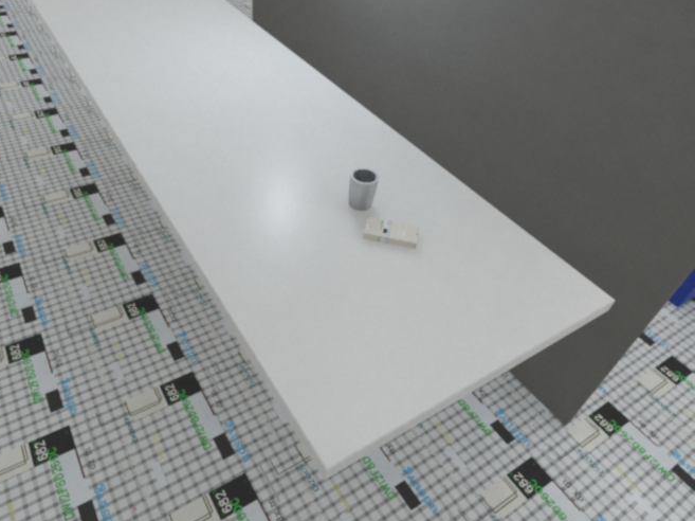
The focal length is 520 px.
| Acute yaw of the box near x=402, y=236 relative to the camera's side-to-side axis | 10 degrees |
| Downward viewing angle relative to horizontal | 43 degrees |
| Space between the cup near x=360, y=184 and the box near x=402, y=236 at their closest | 3 cm |
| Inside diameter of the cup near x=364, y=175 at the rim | 4 cm |
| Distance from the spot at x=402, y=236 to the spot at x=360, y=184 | 13 cm |
